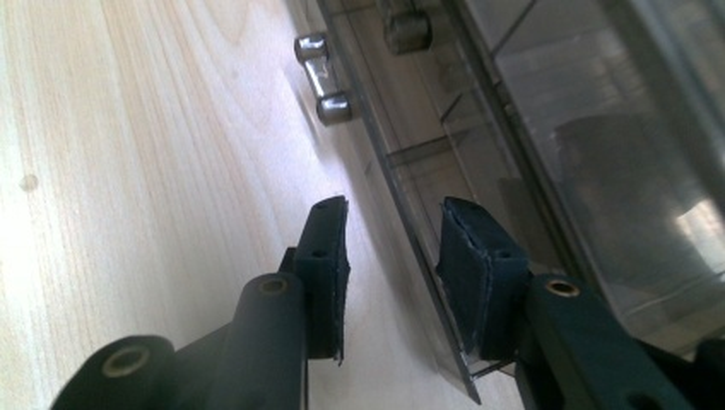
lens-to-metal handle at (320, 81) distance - 5.4 inches.
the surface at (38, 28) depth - 5.7 inches.
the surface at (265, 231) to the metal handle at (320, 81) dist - 2.3 inches.
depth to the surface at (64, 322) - 4.9 inches.
